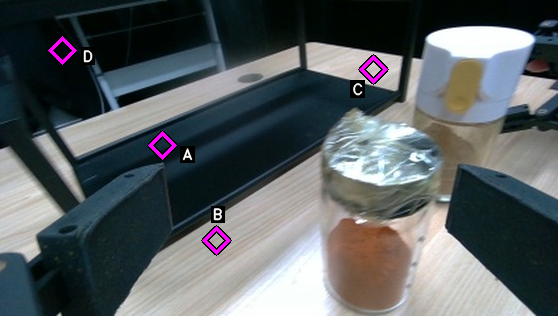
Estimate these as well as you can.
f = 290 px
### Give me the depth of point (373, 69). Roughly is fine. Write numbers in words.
Six hundred fourteen millimetres

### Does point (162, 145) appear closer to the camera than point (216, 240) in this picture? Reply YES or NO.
NO

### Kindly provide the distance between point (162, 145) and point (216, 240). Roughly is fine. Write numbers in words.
Two hundred four millimetres

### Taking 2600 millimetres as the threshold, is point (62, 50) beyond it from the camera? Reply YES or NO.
NO

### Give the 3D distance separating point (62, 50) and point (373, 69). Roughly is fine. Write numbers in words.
One thousand seven hundred ninety-seven millimetres

